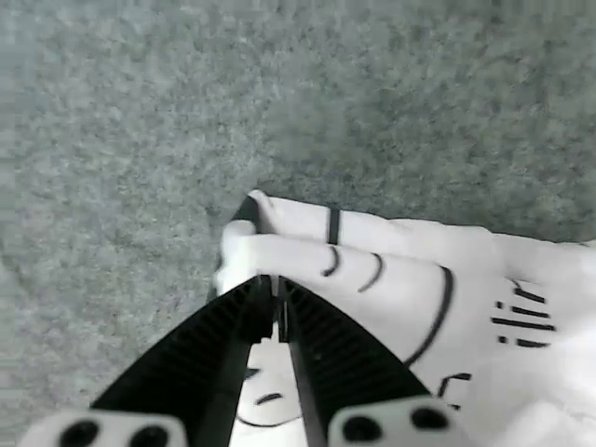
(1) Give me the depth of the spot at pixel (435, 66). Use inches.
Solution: 5.3 in
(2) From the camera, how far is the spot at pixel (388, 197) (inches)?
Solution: 5.9 in
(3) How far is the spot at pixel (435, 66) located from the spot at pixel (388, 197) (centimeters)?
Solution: 4.5 cm
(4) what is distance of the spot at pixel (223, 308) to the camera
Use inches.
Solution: 4.3 in
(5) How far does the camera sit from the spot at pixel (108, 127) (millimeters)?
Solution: 137 mm
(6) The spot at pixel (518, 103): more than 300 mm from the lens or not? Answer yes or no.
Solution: No
